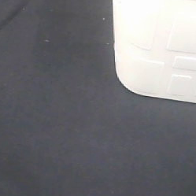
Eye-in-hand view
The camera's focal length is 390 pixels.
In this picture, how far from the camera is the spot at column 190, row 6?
251 mm from the camera.

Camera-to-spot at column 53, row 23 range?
Maybe 416 mm.

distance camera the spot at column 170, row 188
325 mm.

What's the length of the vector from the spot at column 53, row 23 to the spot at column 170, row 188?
It's about 208 mm.

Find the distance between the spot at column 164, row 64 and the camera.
Its depth is about 314 mm.

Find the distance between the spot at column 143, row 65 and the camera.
The spot at column 143, row 65 sits about 322 mm away.

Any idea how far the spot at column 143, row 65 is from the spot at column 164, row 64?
Approximately 18 mm.

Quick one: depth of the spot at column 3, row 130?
About 351 mm.

